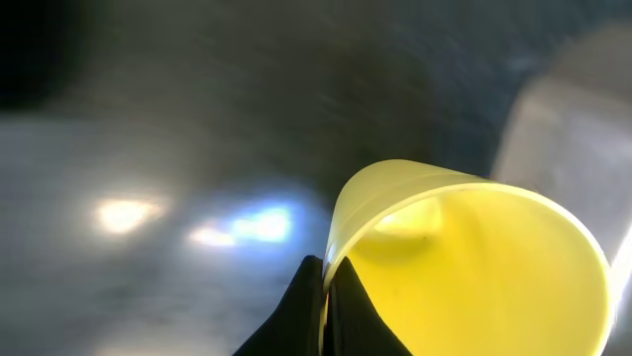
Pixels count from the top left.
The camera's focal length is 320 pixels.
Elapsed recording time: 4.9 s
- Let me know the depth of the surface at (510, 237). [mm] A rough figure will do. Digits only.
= 103
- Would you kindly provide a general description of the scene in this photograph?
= A rounded, open object is held at the tips of a dark gripper in the lower right of the view. Behind it is a blurred, dark grey surface with bright reflections of light. A pale, indistinct object is partly visible at the right edge.
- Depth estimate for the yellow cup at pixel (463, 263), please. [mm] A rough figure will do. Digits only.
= 122
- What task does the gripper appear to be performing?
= Grasping or moving a cup.
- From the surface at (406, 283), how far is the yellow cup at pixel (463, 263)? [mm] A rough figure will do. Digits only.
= 24
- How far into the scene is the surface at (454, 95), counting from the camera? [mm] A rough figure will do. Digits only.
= 178
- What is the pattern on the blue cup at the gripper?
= The cup is yellow and plain.
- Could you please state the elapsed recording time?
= The elapsed recording time is 4.9 s.
